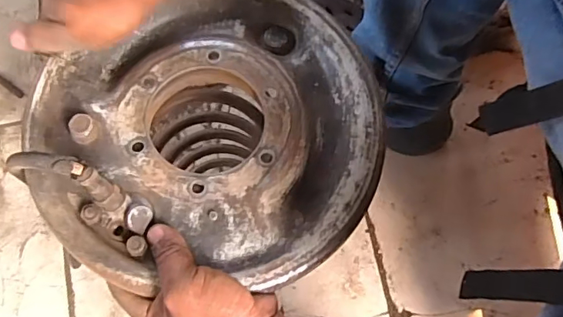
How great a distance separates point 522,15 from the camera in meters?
0.40

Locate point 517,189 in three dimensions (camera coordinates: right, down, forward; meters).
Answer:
(0.318, 0.042, 0.713)

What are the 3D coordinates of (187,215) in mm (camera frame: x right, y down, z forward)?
(-69, 42, 369)

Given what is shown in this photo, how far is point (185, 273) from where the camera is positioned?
1.042 feet

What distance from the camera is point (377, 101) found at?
407mm

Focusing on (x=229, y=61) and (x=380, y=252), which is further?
(x=380, y=252)

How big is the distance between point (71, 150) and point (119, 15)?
108mm

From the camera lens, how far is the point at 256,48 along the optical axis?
1.400ft

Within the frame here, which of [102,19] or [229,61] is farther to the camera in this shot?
[229,61]

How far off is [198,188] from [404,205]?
397 millimetres

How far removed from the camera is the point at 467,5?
49.2 centimetres

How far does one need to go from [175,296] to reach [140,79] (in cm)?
18.4

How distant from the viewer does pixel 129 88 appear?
0.40m

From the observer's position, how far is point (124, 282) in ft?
1.12

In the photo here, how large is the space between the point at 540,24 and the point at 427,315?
1.339 feet

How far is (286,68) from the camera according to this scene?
1.408 feet

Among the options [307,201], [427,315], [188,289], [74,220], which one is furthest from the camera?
[427,315]

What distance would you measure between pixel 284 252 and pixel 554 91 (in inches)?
8.80

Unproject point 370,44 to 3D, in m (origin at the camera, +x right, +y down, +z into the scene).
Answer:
(0.103, -0.133, 0.603)

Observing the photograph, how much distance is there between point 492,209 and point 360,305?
22.5 cm

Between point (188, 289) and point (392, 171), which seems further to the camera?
point (392, 171)

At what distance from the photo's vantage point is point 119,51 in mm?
427

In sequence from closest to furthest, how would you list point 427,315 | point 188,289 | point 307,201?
1. point 188,289
2. point 307,201
3. point 427,315
